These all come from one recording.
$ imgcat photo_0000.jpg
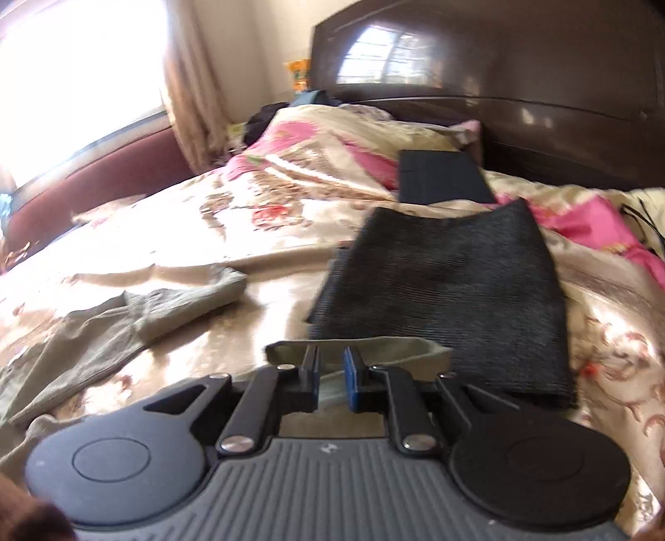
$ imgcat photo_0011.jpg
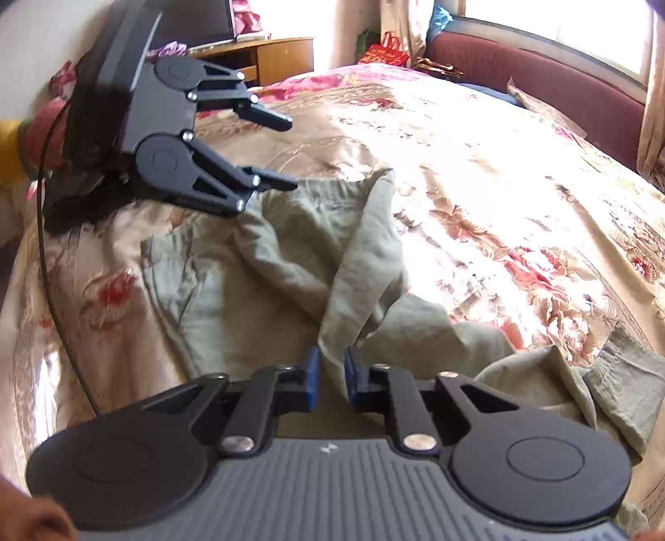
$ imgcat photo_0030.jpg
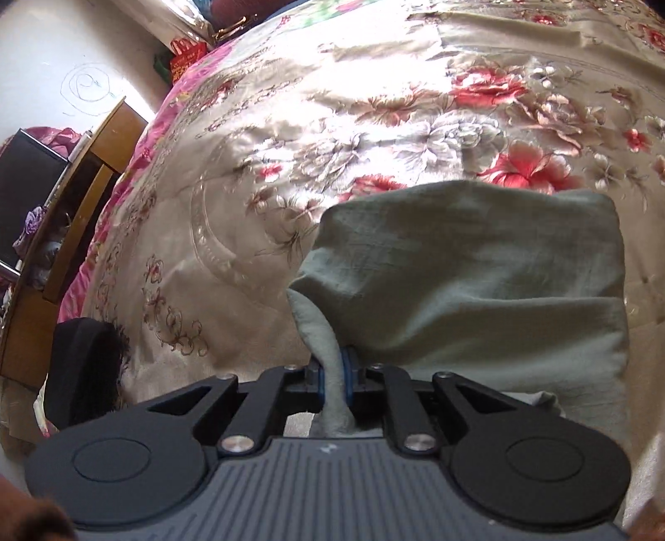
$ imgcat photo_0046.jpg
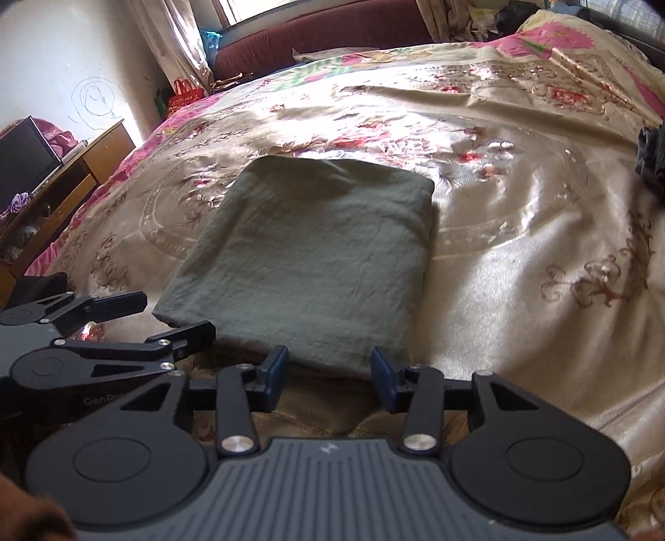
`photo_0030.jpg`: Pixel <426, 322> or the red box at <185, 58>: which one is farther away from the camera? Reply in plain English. It's the red box at <185, 58>.
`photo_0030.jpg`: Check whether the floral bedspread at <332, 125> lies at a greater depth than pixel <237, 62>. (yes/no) no
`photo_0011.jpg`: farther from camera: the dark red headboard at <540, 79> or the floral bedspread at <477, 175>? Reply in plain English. The dark red headboard, I'd say.
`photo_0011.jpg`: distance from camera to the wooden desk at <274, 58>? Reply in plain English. The camera is 118.4 centimetres from the wooden desk at <274, 58>.
